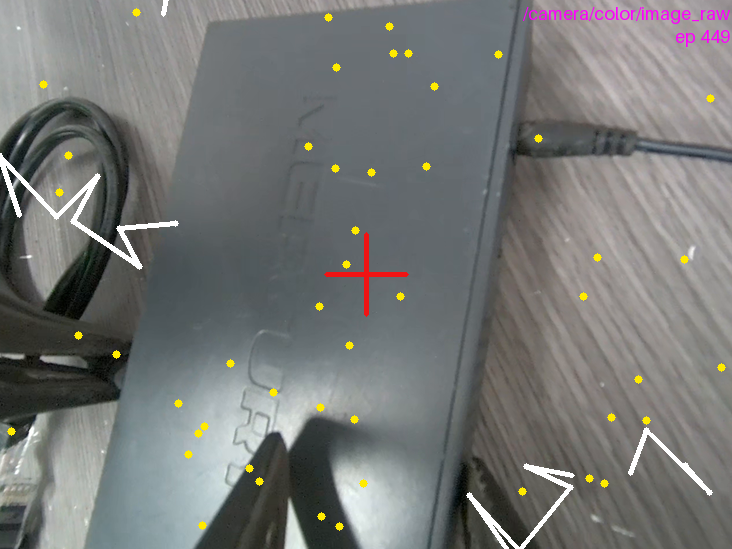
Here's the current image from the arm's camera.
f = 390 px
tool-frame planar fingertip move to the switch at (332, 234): 1 inch left; 2 inches up.
